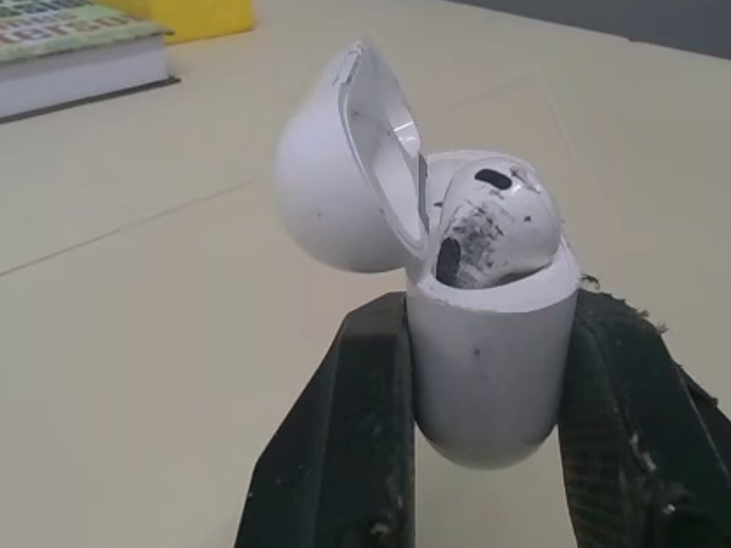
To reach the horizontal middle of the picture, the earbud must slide left.
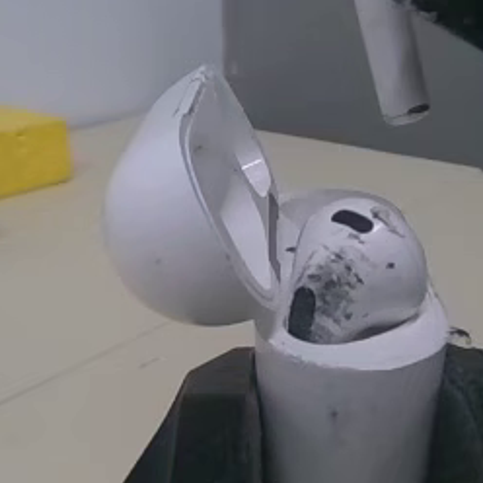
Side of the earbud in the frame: right.
